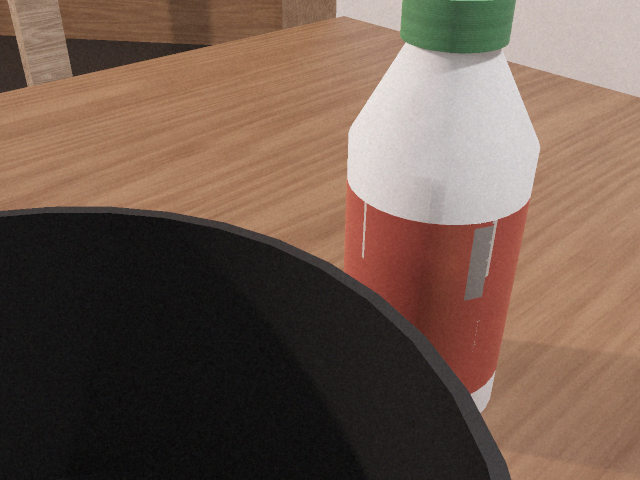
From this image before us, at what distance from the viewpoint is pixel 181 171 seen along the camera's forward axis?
1.303ft

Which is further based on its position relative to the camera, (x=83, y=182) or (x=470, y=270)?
(x=83, y=182)

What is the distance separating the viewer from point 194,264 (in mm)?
162

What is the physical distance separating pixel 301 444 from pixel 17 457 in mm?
87

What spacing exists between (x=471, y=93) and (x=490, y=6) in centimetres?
2.2

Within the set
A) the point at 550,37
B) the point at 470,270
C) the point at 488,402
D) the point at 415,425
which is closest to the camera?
the point at 415,425

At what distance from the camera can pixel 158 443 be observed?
0.200 m

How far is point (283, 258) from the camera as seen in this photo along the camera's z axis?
0.148m

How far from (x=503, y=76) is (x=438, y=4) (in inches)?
1.10

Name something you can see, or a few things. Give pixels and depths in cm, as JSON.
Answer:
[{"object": "bottle", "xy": [444, 182], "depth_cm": 17.8}]

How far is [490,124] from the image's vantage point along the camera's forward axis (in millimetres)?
178

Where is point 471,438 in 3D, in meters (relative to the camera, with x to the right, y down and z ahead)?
(0.024, 0.031, 0.104)

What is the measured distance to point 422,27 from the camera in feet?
0.568

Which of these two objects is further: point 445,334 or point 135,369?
point 445,334

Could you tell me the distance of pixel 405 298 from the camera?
7.90 inches

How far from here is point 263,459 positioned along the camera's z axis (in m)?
0.187

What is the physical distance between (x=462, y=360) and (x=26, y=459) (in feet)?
0.445

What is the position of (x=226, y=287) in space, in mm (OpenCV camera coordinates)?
(-23, 12, 162)
